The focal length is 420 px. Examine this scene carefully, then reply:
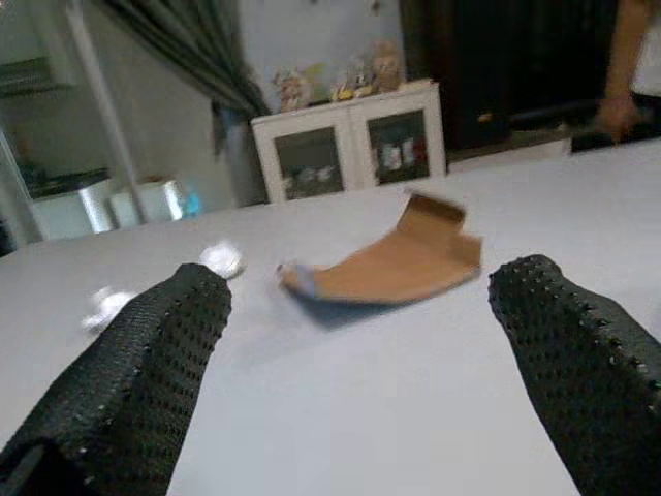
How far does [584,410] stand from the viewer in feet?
0.227

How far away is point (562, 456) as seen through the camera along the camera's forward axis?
0.076 metres

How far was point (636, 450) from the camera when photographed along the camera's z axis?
5.9 centimetres

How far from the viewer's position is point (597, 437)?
66mm

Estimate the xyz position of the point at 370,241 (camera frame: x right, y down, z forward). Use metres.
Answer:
(0.047, -0.002, 0.511)

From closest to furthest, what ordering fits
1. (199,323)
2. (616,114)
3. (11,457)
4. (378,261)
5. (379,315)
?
(11,457)
(199,323)
(379,315)
(378,261)
(616,114)

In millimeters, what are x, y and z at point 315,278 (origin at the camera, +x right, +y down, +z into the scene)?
(-17, 36, 420)

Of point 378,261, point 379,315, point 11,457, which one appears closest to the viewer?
point 11,457

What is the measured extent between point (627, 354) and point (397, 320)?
0.905ft

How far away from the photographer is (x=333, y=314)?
357mm

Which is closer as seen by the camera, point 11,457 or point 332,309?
point 11,457

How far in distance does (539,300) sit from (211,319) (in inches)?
2.70

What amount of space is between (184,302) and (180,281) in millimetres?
11

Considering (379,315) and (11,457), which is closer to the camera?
(11,457)

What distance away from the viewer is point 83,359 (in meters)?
0.064

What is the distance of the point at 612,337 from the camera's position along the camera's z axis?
0.065 m

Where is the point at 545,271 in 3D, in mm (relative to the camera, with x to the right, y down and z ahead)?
(45, 6, 86)

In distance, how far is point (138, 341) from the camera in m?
0.066

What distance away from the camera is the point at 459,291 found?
1.156ft

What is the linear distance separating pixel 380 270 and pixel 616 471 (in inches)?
14.47

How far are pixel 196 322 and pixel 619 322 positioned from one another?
7.6 centimetres

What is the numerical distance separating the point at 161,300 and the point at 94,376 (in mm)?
19
